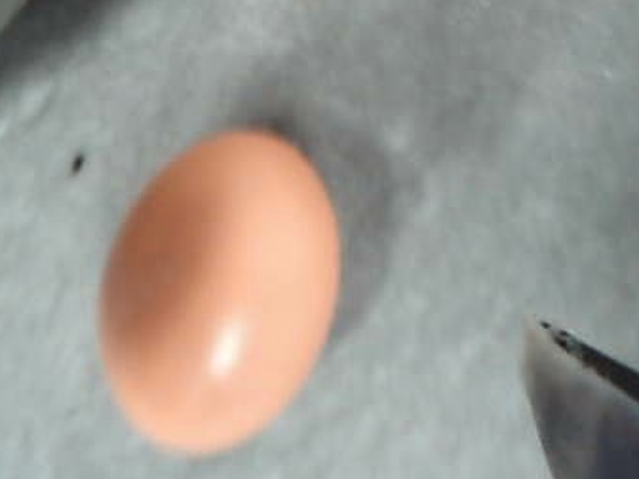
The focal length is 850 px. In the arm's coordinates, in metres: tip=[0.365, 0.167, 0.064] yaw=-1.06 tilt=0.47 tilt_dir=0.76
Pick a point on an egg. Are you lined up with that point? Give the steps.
Egg: at (223, 289)
Where the gripper would land: (255, 332)
Error right in the image: about -0.006 m
Error up in the image: about 0.008 m
Image right, in the arm's axes = (cos(yaw), sin(yaw)) = (cos(-1.06), sin(-1.06)) = (0.489, -0.872)
Image up, in the arm's axes = (-sin(yaw), cos(yaw)) = (0.872, 0.489)
Move = error right * image right + error up * image up = -0.006 * (0.489, -0.872) + 0.008 * (0.872, 0.489) = (0.004, 0.009) m
New position = tip + move = (0.365, 0.167) + (0.004, 0.009) = (0.369, 0.176) m
Length of the move = sqrt(0.004^2 + 0.009^2) = 0.010 m
Lined up (within 0.02 m)? 0.010 < 0.02, so yes
